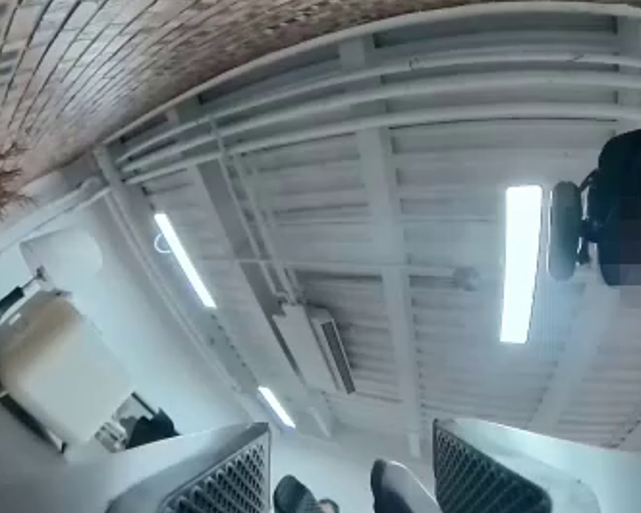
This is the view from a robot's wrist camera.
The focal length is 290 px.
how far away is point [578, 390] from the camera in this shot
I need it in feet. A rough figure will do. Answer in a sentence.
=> Seen from the camera, point [578, 390] lies at a depth of 7 feet.
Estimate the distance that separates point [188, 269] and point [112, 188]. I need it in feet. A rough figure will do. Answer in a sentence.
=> From point [188, 269] to point [112, 188] it is 4 feet.
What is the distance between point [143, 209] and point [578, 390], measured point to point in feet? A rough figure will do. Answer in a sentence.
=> A straight line from point [143, 209] to point [578, 390] would be 17 feet long.
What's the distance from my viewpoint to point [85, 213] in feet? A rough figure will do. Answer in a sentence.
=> From the look of it, point [85, 213] is 10 feet from the camera.
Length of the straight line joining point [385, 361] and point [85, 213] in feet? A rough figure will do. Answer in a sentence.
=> The direct distance between point [385, 361] and point [85, 213] works out to 13 feet.
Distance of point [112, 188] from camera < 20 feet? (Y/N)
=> Y.
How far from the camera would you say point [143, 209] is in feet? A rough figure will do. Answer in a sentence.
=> Point [143, 209] sits 11 feet from the camera.
